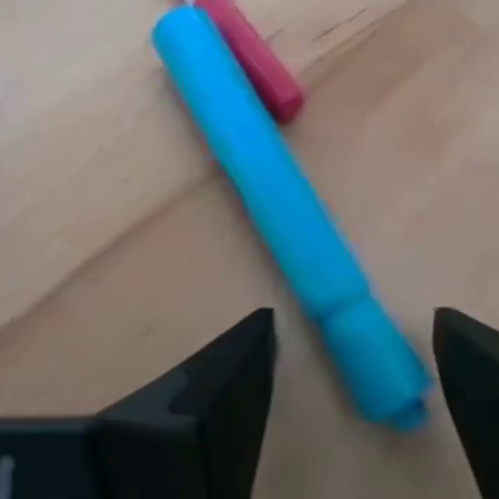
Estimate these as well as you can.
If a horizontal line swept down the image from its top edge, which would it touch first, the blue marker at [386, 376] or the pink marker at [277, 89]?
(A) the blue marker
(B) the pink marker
(B) the pink marker
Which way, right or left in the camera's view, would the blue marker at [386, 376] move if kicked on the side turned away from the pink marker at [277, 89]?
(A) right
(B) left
(B) left
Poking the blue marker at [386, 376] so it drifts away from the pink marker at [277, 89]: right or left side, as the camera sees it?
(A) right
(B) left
(B) left
